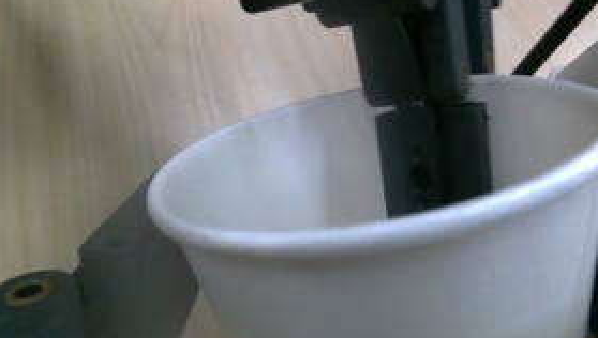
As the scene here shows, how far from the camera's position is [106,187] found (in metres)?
0.180

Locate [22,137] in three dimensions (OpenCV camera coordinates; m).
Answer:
(-0.105, -0.012, 0.184)

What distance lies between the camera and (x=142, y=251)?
70 millimetres

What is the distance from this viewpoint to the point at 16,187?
173mm

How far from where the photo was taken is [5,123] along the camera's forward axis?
0.186 m

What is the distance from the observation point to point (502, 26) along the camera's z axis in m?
0.322

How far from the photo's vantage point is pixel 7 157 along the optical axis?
17.8 centimetres

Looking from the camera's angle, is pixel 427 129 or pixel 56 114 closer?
pixel 427 129

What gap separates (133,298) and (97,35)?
0.186 meters

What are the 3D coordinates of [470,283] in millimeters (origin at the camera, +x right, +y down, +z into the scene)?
(19, 13, 50)

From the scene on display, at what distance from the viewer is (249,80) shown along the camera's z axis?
0.750 feet

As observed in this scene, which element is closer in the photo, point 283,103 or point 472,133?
point 472,133

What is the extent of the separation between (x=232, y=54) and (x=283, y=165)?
0.152 metres

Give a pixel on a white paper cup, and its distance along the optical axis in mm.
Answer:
(391, 319), 52 mm

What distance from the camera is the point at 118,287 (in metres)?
0.068

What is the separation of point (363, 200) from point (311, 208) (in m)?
0.011

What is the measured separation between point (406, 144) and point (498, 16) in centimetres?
29.8

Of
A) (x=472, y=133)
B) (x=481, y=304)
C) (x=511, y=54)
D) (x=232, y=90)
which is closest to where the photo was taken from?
(x=481, y=304)
